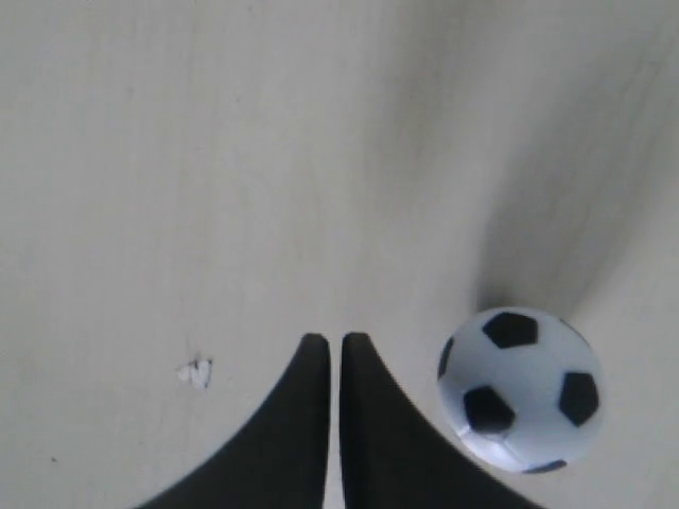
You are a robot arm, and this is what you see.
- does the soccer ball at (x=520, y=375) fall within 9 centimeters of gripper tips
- yes
